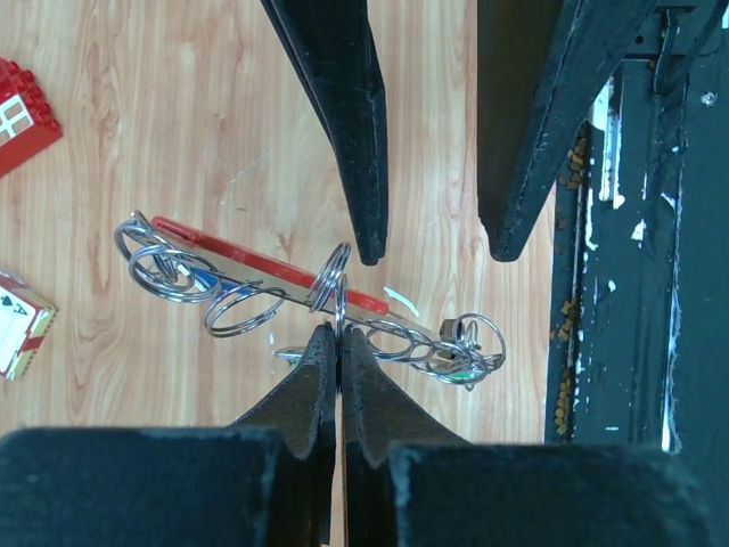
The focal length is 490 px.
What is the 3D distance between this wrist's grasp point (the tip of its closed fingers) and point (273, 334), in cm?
24.8

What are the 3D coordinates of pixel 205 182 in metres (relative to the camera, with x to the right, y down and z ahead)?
(-0.129, -0.073, 0.394)

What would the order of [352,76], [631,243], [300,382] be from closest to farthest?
[352,76]
[300,382]
[631,243]

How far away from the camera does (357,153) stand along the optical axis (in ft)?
0.294

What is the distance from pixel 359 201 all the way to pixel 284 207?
299 millimetres

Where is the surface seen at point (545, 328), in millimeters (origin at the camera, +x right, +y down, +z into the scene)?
(134, 41, 371)

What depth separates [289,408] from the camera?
0.085 metres

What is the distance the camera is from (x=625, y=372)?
0.367m

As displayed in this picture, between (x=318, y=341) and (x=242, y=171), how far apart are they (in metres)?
0.295

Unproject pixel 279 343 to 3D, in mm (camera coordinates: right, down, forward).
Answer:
(-68, 55, 387)

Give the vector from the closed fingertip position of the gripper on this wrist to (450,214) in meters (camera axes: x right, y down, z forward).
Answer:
(0.072, -0.063, 0.229)

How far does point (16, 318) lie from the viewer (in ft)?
1.256

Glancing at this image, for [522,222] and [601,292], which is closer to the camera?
[522,222]

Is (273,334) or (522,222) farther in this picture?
(273,334)

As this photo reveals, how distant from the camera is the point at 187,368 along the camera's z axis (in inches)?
15.44

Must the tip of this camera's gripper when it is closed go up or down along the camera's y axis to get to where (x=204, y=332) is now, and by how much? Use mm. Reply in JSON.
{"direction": "down", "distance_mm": 29}

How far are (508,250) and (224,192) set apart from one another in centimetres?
32.0

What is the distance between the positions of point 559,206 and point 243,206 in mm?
248

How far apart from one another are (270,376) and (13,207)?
26.6 centimetres

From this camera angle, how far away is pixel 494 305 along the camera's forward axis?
375mm

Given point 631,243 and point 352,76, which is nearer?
point 352,76

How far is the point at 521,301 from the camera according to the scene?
373mm

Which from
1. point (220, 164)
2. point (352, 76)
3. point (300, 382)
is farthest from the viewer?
point (220, 164)

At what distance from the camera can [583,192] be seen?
377 millimetres

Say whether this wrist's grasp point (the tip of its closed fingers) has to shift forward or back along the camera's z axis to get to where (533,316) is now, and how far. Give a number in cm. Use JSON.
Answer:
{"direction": "forward", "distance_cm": 22.3}

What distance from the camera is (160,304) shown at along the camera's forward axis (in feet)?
1.295

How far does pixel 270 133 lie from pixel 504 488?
0.388 metres
